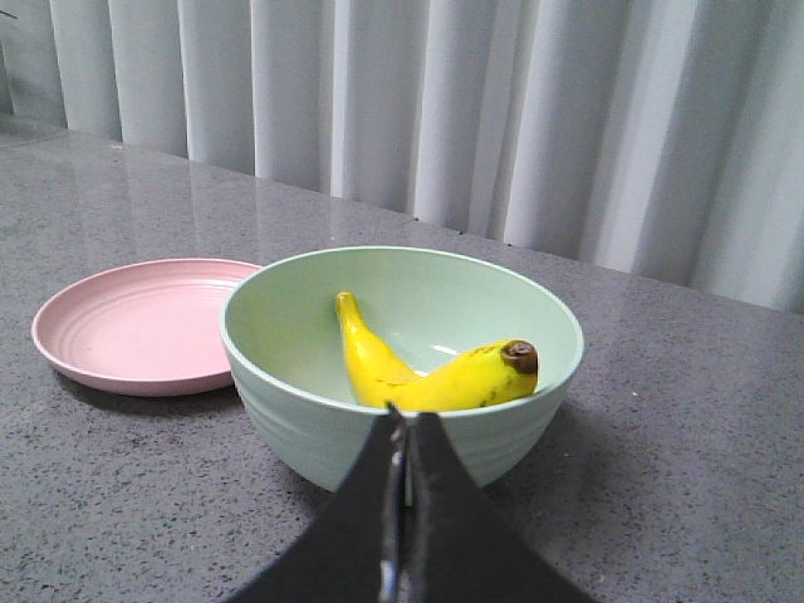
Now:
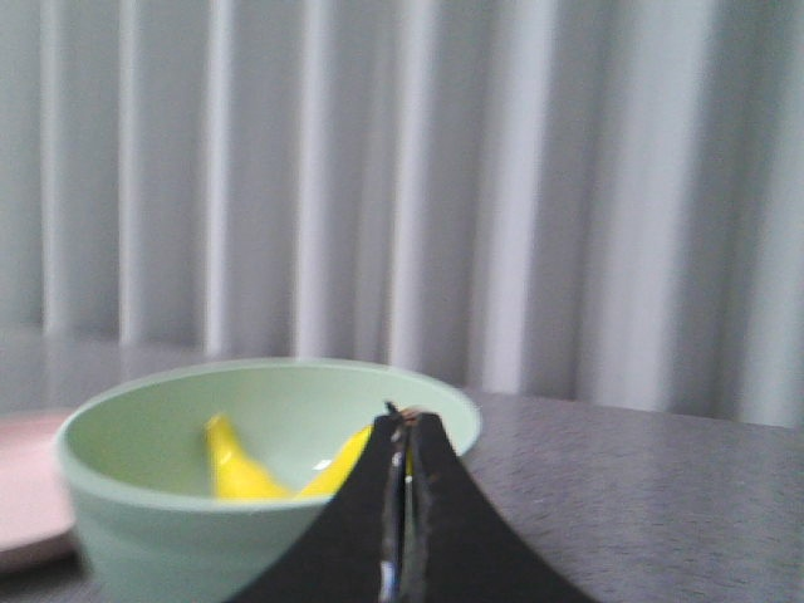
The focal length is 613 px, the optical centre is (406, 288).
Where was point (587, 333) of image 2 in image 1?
[718, 220]
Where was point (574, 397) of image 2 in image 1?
[690, 282]
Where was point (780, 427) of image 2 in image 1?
out of view
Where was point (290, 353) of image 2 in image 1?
[409, 208]
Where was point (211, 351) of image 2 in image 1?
[334, 196]
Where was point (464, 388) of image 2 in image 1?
[575, 262]
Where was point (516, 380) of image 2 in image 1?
[631, 260]
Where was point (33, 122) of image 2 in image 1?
out of view
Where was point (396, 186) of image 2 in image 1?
[533, 41]
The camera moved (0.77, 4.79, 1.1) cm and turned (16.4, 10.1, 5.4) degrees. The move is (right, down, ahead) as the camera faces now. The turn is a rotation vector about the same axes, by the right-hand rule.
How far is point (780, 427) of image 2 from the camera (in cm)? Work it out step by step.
In image 1: out of view, so can't triangulate
Depth: about 60.8 cm
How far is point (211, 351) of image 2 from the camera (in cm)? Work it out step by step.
In image 1: (334, 196)
Lens distortion: small
Corrected for the turn = (334, 196) rotated by (-16.4, -10.1, -5.4) degrees = (220, 386)
Disparity in y = 386 - 351 = 35 px
Pixels from centre = 386 - 288 = 98 px
Depth = (focal length * move down - pixels from centre * move ahead) / disparity = (613 * 4.79 - 98 * 1.1) / 35 = (2936.27 - 107.8) / 35 = 2828.47 / 35 = 80.8 cm
